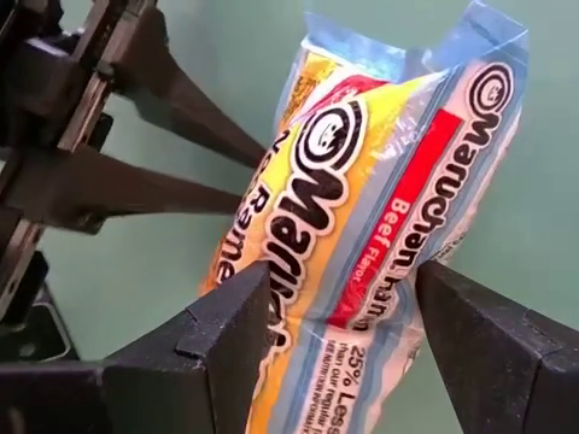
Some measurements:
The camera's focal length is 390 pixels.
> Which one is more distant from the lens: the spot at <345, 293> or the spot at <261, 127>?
spot at <261, 127>
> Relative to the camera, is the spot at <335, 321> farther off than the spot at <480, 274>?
no
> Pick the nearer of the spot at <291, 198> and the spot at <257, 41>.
spot at <291, 198>
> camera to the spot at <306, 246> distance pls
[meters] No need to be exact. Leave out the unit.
0.10
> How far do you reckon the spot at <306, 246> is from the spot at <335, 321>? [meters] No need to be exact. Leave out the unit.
0.02
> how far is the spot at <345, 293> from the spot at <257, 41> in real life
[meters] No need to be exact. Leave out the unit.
0.13
